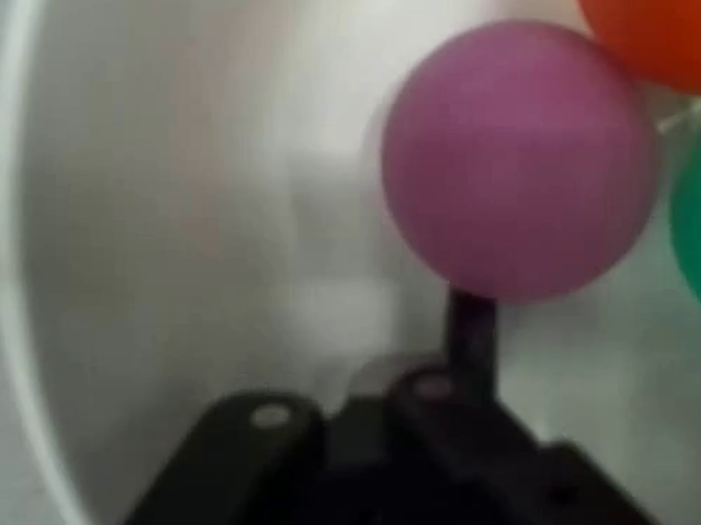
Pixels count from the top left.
Query: After a vertical flip of this frame, where would the purple ball located at (521, 162) appear: right or left?
Result: right
Query: If this photo were rotated 90 degrees counterclockwise, would the purple ball located at (521, 162) end up nearer the top or bottom?
Result: top
